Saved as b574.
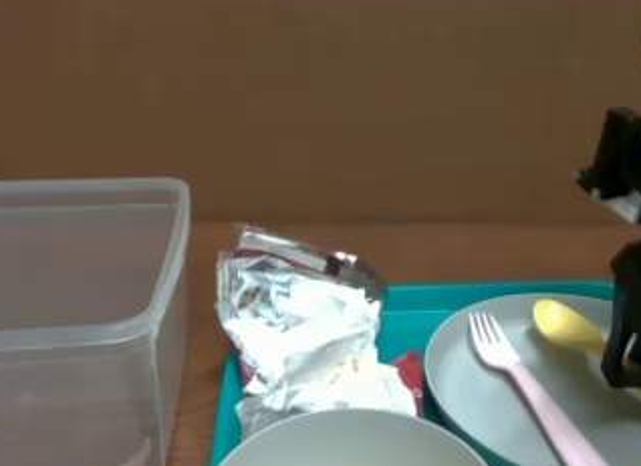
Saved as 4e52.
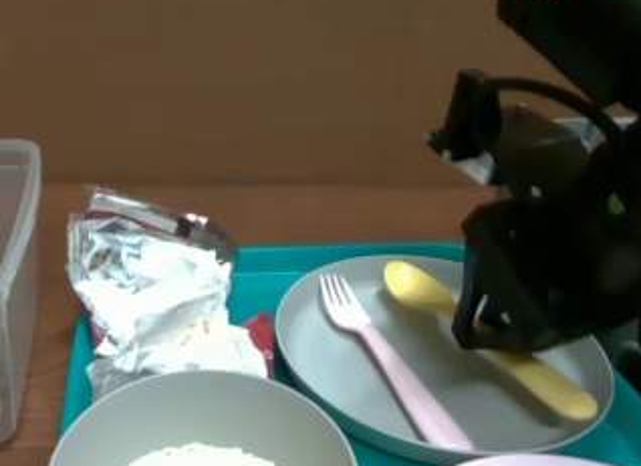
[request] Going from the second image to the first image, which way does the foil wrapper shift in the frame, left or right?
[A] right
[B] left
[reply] [A] right
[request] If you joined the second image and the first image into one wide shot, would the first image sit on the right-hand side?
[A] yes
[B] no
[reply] [B] no
